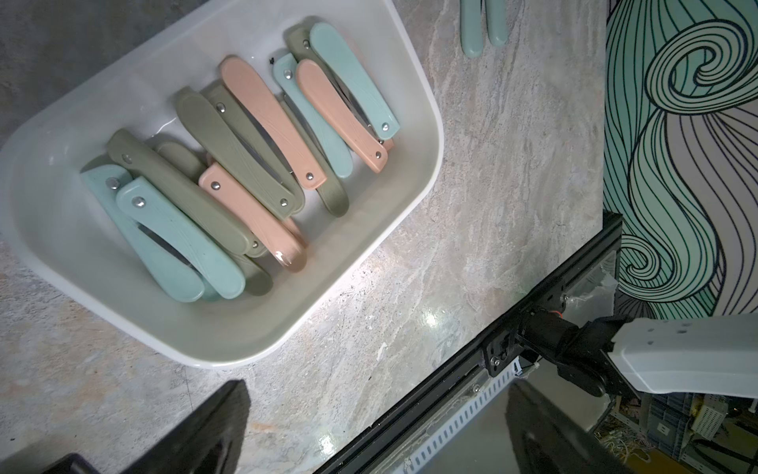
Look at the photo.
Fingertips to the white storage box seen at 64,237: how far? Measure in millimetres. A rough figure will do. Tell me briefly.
About 186 mm from the white storage box seen at 64,237.
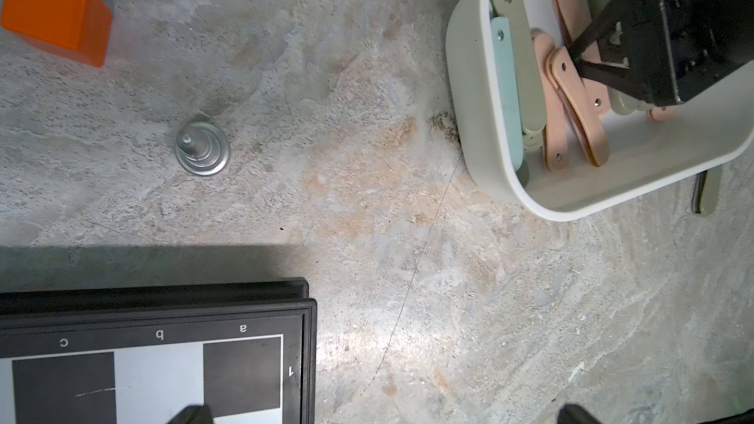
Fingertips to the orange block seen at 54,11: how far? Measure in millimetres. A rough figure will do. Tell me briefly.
About 211 mm from the orange block seen at 54,11.
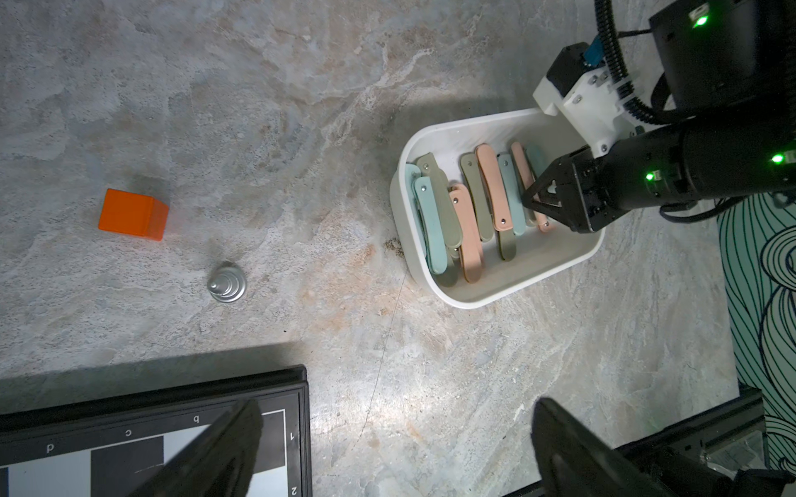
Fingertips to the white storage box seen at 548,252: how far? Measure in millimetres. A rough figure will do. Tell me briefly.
About 309 mm from the white storage box seen at 548,252.
